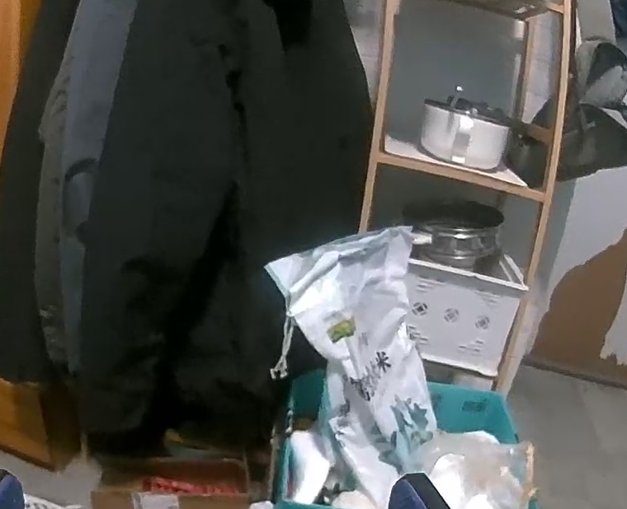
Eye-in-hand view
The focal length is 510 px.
camera depth of pixel <285, 68>: 644 millimetres
sensor-to-pixel <5, 49> distance: 603 millimetres
distance from camera to pixel <186, 172>: 583 millimetres
3D distance between pixel <5, 49> and pixel <253, 275>: 493 millimetres
camera range to pixel <63, 223>: 593 millimetres
pixel <553, 278> depth beyond pixel <253, 275>: 947 millimetres
true distance pixel <186, 172> to pixel <407, 28>: 648 millimetres
